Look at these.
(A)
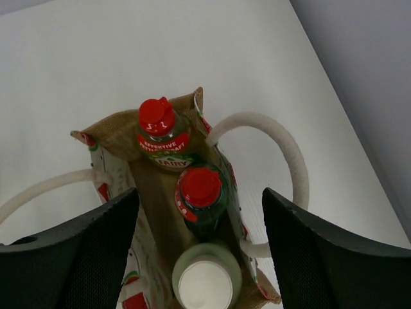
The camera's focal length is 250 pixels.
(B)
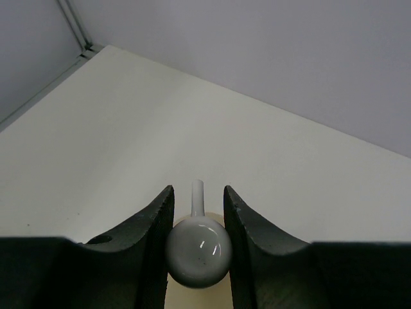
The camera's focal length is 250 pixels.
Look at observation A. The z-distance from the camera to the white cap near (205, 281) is 215 millimeters.
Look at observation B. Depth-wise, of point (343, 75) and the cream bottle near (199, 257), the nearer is the cream bottle near (199, 257).
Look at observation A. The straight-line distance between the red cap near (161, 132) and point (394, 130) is 345 millimeters.
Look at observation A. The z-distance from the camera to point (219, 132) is 215 millimeters.
